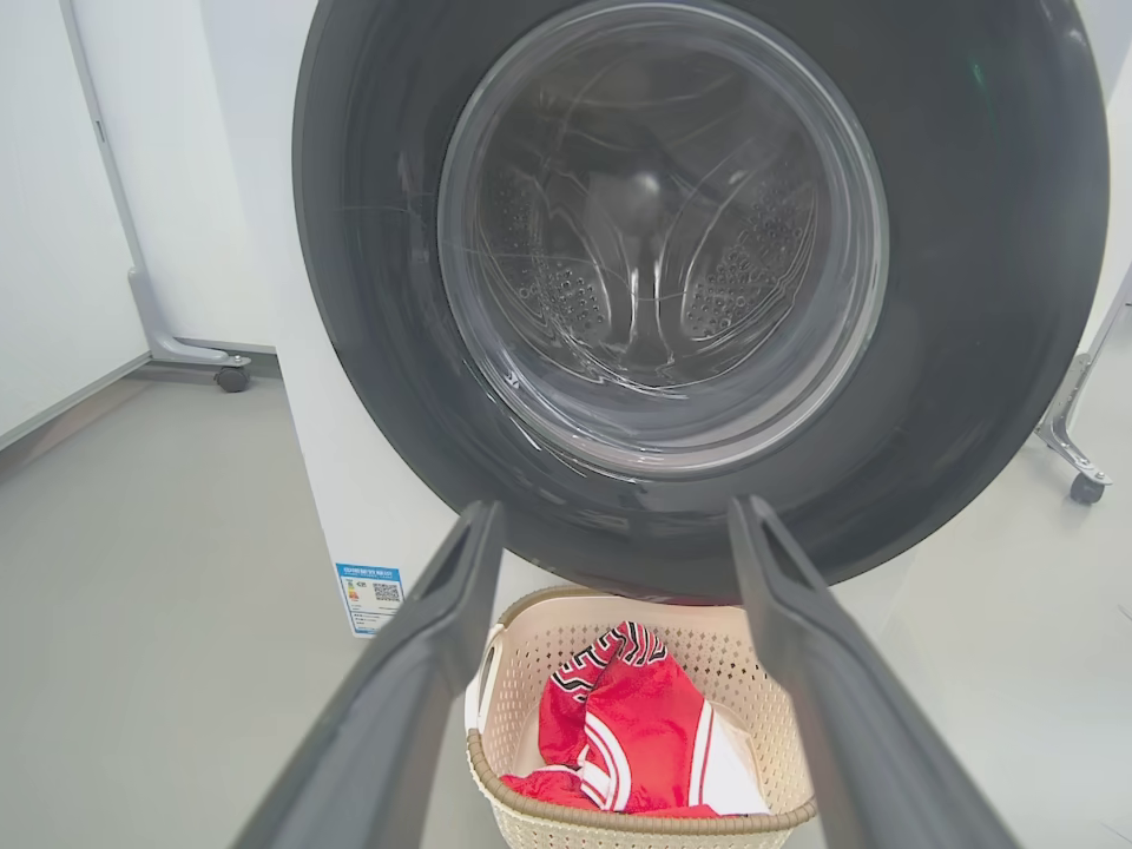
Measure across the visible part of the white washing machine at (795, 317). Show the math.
True span: about 45.6 cm
Endpoints: (278, 317), (1085, 317)
Apparent span = 1085 - 278 = 807 px
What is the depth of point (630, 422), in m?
0.429
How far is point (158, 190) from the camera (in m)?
0.775
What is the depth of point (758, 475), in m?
0.398
